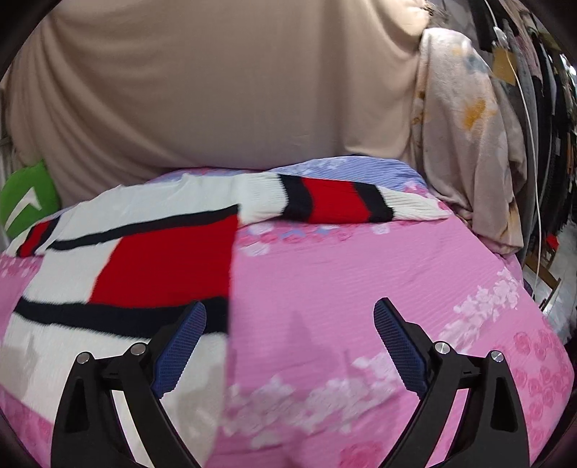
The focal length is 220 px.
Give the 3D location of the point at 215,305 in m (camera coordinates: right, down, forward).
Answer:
(-0.075, 0.064, 0.212)

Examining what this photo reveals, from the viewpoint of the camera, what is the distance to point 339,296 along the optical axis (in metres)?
0.24

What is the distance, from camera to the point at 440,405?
0.132 ft

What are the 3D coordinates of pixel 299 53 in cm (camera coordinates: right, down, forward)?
(2.5, -47.6, 41.1)

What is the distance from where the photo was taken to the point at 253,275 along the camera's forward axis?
0.881ft

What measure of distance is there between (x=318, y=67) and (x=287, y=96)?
0.391 feet

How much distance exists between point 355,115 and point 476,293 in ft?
1.67

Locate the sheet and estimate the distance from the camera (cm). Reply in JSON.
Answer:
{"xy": [361, 288], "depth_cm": 24.9}

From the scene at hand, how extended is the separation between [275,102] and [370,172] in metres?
0.29

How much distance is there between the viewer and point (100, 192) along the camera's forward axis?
55.5 cm

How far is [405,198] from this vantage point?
0.40 metres

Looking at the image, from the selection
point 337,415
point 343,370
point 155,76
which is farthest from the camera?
point 155,76

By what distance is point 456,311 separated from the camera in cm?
20.6

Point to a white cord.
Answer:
[535, 165]

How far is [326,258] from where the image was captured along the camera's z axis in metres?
0.29

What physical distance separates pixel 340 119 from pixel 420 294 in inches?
19.20

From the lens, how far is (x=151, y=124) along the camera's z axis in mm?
442

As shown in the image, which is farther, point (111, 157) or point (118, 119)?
point (111, 157)

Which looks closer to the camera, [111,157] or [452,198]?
[452,198]

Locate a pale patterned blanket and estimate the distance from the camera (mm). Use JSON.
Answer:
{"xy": [465, 133], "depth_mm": 356}
